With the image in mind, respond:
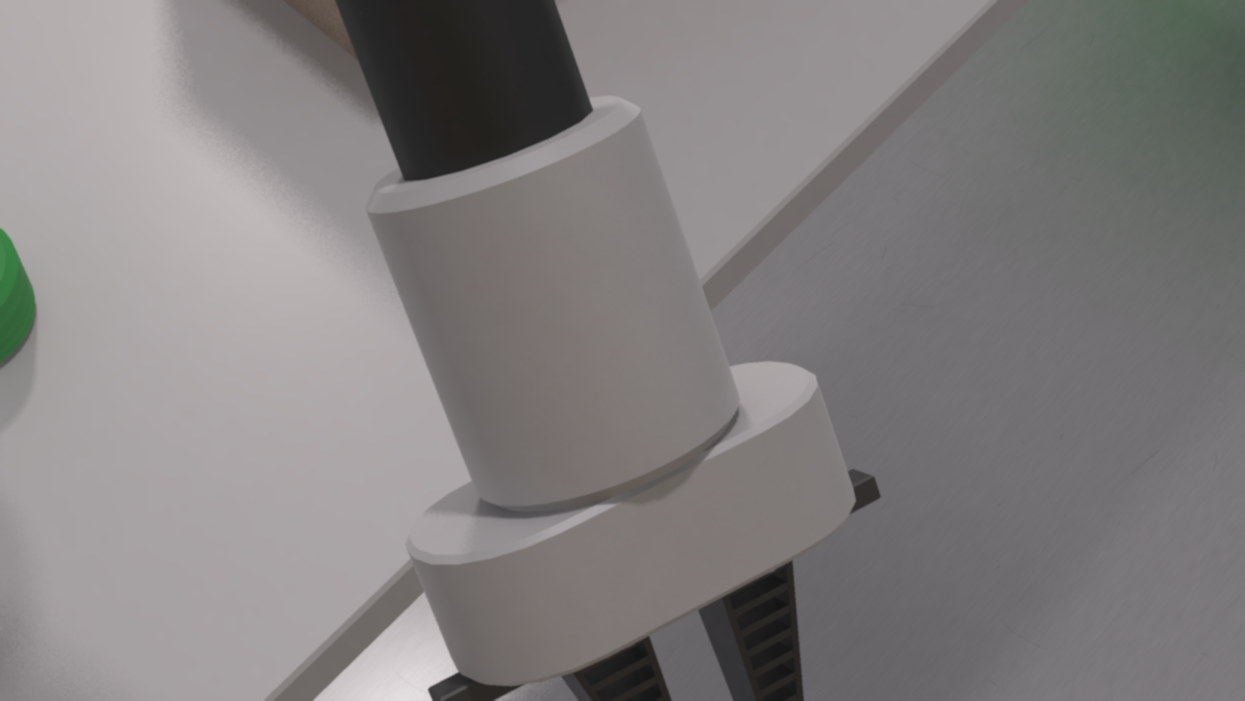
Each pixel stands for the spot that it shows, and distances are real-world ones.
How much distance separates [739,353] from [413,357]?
1056 mm

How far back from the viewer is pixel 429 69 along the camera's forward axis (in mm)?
358

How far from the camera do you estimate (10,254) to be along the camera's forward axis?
793 millimetres

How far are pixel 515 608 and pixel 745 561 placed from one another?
0.049 m

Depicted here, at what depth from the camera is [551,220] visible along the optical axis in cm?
35.8

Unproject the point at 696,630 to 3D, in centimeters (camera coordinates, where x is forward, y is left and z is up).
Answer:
(167.2, -6.5, -24.5)

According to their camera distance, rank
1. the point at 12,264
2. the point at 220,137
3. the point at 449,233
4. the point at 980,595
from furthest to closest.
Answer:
1. the point at 980,595
2. the point at 220,137
3. the point at 12,264
4. the point at 449,233

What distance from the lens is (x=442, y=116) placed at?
0.361m

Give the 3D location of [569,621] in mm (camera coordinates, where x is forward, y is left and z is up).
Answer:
(374, 10, -53)

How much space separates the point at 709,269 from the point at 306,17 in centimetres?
24.2

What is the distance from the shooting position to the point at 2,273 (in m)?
0.786

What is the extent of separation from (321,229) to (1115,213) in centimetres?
126.1

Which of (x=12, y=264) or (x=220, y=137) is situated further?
(x=220, y=137)

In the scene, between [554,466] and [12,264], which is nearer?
[554,466]

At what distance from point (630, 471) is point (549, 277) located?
0.042 meters

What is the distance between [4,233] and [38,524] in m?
0.129

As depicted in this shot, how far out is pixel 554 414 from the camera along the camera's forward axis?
14.47 inches

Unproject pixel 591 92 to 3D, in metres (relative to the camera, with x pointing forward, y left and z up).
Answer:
(0.885, 0.014, 0.119)

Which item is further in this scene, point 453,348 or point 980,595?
point 980,595

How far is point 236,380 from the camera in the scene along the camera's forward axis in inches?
31.35

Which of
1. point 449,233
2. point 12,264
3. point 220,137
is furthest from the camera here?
point 220,137

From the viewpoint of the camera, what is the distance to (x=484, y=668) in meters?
0.382

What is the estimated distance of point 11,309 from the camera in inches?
31.05
